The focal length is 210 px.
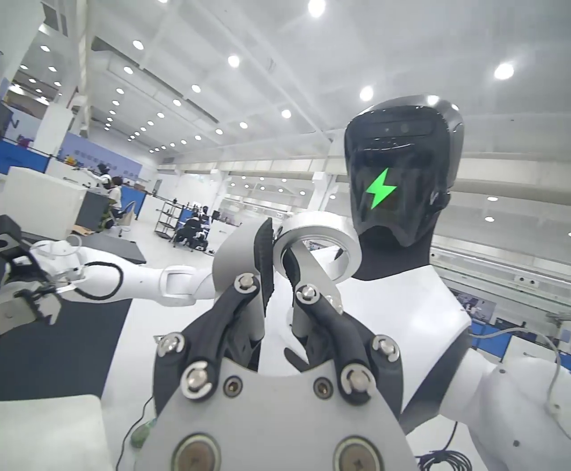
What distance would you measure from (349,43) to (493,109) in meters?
2.985

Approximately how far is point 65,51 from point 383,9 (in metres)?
7.278

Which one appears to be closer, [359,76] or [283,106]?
[359,76]

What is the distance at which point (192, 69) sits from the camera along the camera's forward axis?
5.211 m

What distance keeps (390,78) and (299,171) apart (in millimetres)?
4017

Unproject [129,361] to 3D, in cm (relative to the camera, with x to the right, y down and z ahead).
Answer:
(-112.2, 92.6, 153.7)

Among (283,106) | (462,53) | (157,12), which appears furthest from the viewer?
(283,106)

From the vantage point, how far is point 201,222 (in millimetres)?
5753

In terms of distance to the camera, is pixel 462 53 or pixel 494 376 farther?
pixel 462 53

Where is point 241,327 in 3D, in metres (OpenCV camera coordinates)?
(-0.015, 0.036, 0.085)

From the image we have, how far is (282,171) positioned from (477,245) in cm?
661.1

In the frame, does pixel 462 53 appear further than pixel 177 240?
No

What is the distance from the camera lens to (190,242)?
5.548 m

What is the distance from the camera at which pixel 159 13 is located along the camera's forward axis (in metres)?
3.916

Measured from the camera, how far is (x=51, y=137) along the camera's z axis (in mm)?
5090

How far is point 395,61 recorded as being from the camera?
3529 mm

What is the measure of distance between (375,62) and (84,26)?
6.393 m

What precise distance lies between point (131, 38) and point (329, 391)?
7520 millimetres

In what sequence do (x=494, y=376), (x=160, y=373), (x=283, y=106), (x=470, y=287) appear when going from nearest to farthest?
(x=160, y=373), (x=494, y=376), (x=283, y=106), (x=470, y=287)

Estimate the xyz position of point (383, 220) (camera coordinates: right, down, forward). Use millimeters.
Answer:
(168, -29, 337)

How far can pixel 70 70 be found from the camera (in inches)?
207.21

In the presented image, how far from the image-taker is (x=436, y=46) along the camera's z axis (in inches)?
119.70

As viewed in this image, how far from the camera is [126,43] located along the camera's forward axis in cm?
482.2
